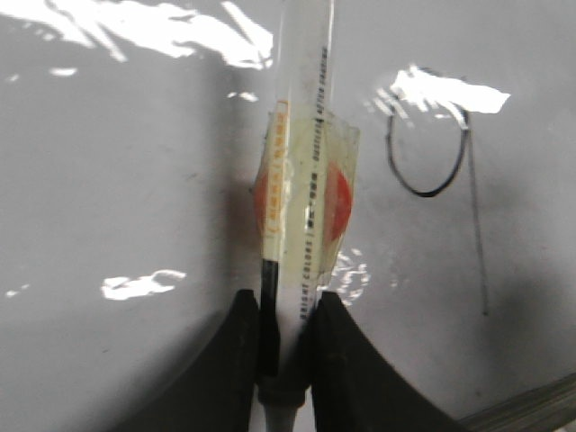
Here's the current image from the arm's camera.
So how far is the spot at pixel 131,399 from the spot at pixel 472,255?
[a] 7.6 cm
[b] 57.0 cm
[c] 29.2 cm
[d] 14.9 cm
[d] 14.9 cm
Find the depth of the spot at pixel 447,229.
[a] 19.1 cm
[b] 10.8 cm
[c] 33.8 cm
[a] 19.1 cm
please estimate depth for the spot at pixel 547,164
[a] 23.9 cm
[b] 40.1 cm
[c] 14.2 cm
[d] 67.4 cm
[a] 23.9 cm
Estimate the real-world distance between the spot at pixel 547,164 and the spot at pixel 447,229.
[a] 27.2 cm
[b] 5.2 cm
[c] 15.7 cm
[d] 9.0 cm
[d] 9.0 cm
Of the spot at pixel 482,210 and the spot at pixel 131,399, which has the smaller depth?
[a] the spot at pixel 131,399
[b] the spot at pixel 482,210
[a] the spot at pixel 131,399
Of the two, the spot at pixel 443,37 and the spot at pixel 128,58, which one is farther back?
[a] the spot at pixel 128,58
[b] the spot at pixel 443,37
[b] the spot at pixel 443,37
How much distance lies between the spot at pixel 443,37 and the spot at pixel 128,58, point to point?
[a] 14.1 cm
[b] 24.2 cm
[a] 14.1 cm
Quick one: depth of the spot at pixel 472,255?
[a] 19.8 cm
[b] 9.8 cm
[a] 19.8 cm
